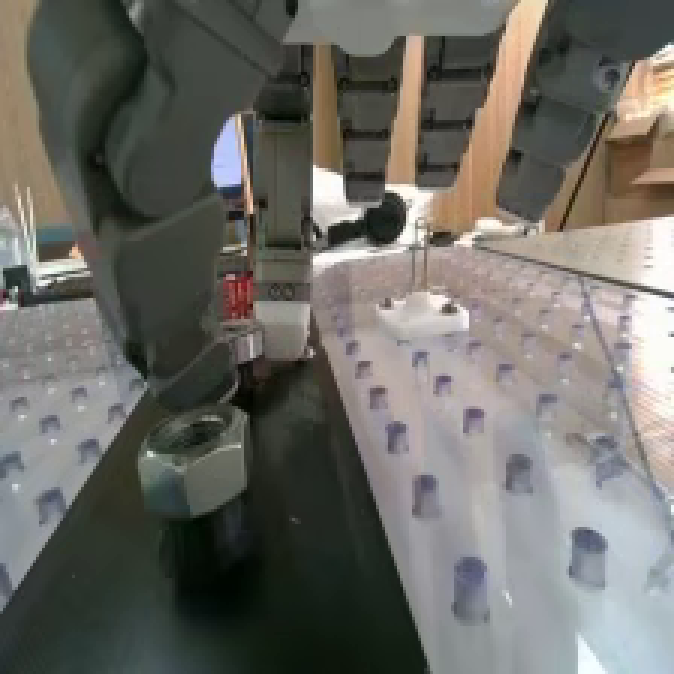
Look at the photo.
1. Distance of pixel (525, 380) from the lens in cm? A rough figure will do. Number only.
14
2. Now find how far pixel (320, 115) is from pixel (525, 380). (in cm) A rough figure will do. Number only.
265
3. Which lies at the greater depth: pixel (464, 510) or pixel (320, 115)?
pixel (320, 115)
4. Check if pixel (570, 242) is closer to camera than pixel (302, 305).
No
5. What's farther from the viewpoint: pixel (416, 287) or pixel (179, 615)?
pixel (416, 287)
